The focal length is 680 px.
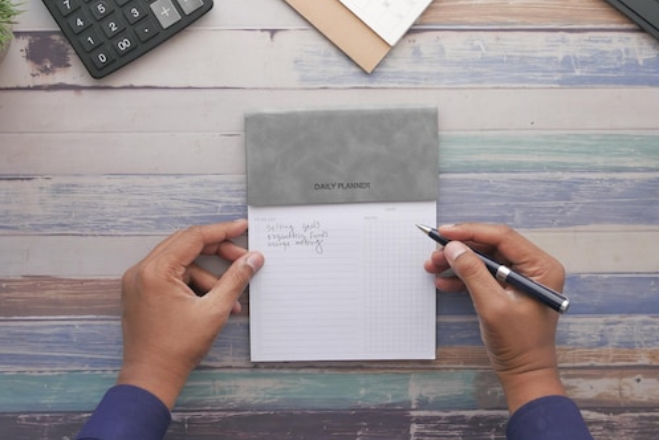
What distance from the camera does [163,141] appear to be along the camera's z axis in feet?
2.55

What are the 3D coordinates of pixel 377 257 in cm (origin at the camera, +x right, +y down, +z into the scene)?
(5, 4, 79)

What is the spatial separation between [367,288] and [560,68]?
0.33m

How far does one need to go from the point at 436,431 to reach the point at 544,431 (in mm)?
145

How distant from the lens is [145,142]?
2.55 feet

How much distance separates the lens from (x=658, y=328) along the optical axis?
814mm

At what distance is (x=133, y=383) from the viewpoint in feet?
2.37

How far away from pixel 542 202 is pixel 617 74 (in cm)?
17

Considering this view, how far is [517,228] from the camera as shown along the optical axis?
79 centimetres

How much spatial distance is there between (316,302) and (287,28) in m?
0.32

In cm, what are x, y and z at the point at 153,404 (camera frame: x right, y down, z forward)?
(-19, 19, 71)

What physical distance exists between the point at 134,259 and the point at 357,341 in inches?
10.9

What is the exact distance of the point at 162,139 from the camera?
0.78 meters

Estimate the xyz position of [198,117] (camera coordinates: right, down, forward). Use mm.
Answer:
(-151, -118, 775)

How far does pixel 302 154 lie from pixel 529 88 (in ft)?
0.89

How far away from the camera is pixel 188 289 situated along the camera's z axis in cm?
74

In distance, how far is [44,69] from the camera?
2.52 ft

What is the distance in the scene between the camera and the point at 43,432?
801 millimetres
